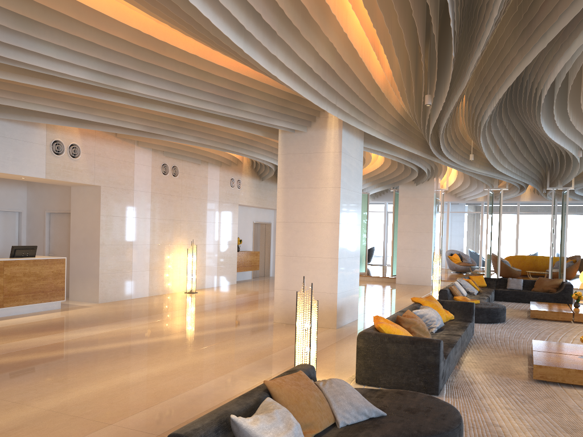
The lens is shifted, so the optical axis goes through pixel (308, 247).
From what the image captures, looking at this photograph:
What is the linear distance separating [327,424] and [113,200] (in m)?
9.51

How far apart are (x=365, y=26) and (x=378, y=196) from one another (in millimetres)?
20189

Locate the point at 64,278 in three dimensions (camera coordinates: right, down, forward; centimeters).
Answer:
(-500, 63, 1032)

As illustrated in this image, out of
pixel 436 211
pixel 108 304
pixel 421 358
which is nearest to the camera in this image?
pixel 421 358

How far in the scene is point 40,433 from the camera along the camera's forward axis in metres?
4.02

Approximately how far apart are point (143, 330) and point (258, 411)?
5.75m

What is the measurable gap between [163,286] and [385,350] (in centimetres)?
903

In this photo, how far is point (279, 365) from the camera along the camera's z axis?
20.7 feet

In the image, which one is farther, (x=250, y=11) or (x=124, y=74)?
(x=124, y=74)

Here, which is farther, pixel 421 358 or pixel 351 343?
pixel 351 343

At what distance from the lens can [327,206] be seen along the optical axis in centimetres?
897

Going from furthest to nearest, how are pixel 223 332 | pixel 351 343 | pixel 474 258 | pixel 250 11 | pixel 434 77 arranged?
1. pixel 474 258
2. pixel 223 332
3. pixel 351 343
4. pixel 434 77
5. pixel 250 11

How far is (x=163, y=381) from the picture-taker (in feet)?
18.1

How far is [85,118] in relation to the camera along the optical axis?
8590mm

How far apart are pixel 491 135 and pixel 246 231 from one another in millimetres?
9660

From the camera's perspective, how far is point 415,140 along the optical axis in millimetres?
10832

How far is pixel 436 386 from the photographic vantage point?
204 inches

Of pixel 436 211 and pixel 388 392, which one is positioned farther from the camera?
pixel 436 211

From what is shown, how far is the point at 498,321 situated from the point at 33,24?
8.91 meters

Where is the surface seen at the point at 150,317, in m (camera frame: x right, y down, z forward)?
(-3.01, 1.32, 9.60)

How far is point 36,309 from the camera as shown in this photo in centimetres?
982

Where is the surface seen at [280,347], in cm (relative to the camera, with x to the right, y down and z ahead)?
(-41, 145, 735)

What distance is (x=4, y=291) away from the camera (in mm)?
9132
